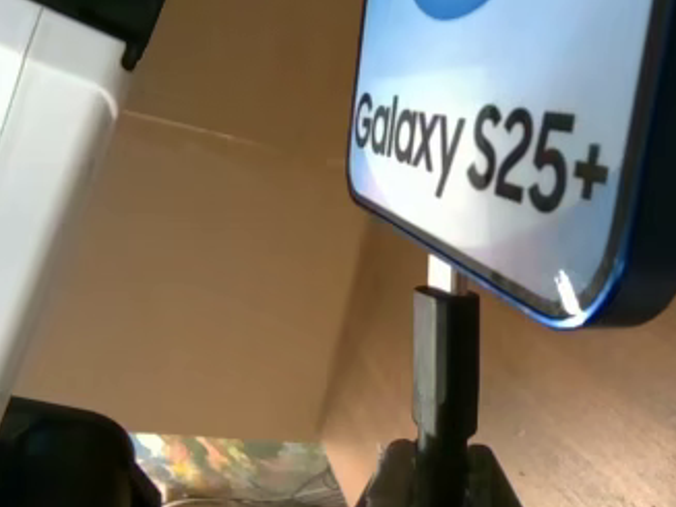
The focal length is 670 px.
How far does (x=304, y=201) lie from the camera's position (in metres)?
0.905

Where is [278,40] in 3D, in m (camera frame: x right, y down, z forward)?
(-0.071, -0.264, 0.845)

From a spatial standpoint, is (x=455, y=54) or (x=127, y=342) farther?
(x=127, y=342)

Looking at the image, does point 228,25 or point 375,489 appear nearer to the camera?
point 375,489

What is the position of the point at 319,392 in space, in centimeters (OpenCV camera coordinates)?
(-2.2, 19.6, 97.8)

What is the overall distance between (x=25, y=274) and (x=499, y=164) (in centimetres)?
21.4

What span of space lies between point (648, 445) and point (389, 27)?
0.353m

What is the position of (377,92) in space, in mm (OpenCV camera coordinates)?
(6, -26, 106)

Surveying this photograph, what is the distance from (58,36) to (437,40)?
0.165 m

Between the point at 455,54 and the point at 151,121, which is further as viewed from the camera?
the point at 151,121

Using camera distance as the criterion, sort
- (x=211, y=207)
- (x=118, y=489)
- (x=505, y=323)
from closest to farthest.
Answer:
(x=118, y=489) < (x=505, y=323) < (x=211, y=207)

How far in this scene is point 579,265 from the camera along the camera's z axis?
0.059 m

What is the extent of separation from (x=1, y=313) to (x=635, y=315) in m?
0.239

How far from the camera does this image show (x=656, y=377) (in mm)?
373

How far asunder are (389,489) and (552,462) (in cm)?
42.3

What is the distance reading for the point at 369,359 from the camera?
827 mm

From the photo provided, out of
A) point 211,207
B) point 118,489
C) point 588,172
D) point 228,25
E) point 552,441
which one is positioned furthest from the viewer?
point 211,207

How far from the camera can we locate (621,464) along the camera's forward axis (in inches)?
15.36

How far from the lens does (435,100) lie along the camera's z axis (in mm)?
87

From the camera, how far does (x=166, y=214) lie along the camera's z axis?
875 millimetres

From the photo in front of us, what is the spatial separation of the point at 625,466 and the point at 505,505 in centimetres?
36.6

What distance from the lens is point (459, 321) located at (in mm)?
89

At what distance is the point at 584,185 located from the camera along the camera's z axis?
58 millimetres
